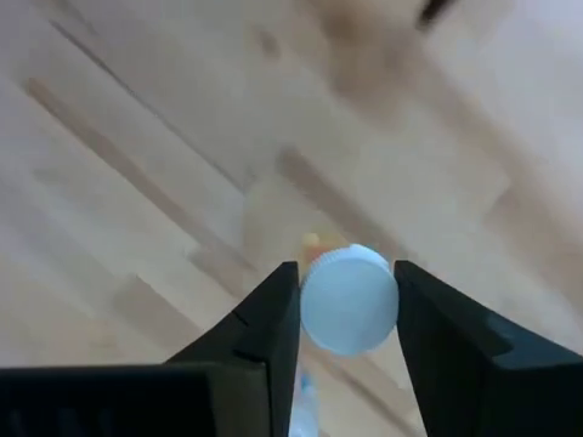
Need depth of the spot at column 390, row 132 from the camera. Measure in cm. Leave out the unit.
25.2

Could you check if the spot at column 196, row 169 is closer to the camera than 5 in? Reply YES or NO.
NO.

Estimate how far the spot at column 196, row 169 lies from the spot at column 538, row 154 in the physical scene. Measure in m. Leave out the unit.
0.223

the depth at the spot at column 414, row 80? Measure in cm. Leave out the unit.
24.9

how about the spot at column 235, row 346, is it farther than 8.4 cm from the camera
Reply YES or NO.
NO.

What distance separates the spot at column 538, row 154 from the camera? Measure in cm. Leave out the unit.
24.7

